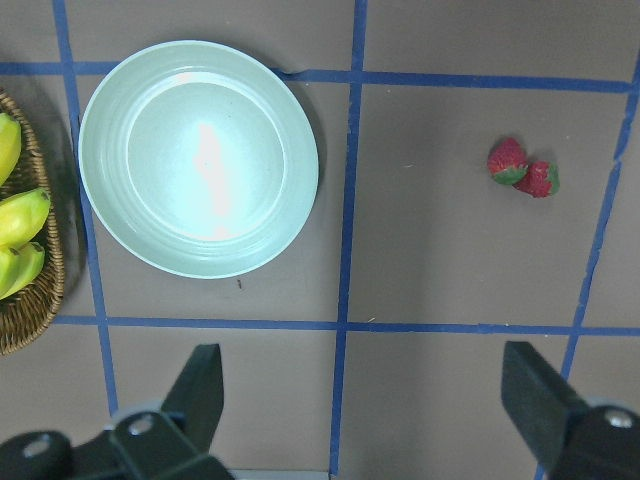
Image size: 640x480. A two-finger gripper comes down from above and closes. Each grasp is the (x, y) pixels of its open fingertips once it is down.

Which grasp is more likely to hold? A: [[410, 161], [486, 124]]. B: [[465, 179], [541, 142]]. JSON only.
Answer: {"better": "B", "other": "misses"}

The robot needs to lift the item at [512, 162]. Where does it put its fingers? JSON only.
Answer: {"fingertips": [[485, 189], [522, 128]]}

